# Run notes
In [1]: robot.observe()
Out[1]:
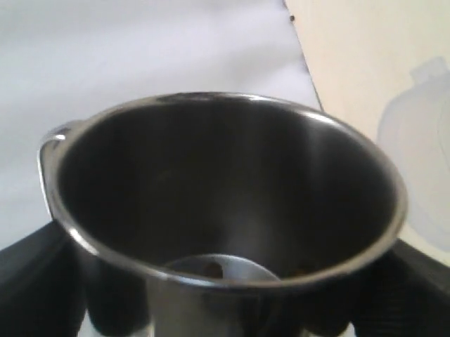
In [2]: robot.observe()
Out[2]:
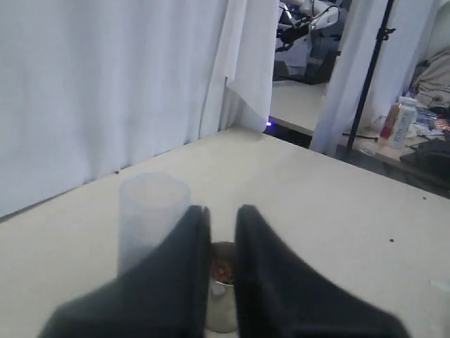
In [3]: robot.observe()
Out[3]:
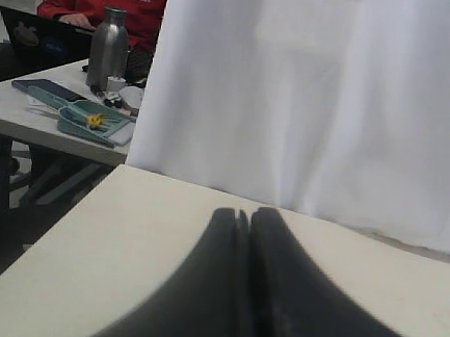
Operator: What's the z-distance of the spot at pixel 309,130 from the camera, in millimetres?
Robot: approximately 630 mm
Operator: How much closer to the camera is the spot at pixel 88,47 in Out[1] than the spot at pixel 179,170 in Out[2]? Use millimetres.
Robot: 461 mm
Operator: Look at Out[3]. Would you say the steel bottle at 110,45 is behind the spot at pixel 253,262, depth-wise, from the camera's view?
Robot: yes
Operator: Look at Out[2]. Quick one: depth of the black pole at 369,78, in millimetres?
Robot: approximately 1112 mm
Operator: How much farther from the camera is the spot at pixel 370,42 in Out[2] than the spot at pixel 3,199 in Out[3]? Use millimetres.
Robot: 192 mm
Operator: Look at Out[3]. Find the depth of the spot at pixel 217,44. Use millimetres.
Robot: approximately 617 mm
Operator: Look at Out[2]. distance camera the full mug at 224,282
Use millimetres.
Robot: approximately 440 mm
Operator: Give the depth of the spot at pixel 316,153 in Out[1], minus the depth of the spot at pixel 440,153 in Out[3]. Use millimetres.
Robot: -488 mm
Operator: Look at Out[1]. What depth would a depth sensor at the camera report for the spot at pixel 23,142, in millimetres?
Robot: approximately 343 mm
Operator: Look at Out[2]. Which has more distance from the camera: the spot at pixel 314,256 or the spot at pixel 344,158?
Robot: the spot at pixel 344,158
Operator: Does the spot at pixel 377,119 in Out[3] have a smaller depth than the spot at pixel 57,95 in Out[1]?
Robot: no
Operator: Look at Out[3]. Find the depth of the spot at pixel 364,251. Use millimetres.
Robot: approximately 631 mm
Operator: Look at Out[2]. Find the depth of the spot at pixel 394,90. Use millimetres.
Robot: approximately 1454 mm
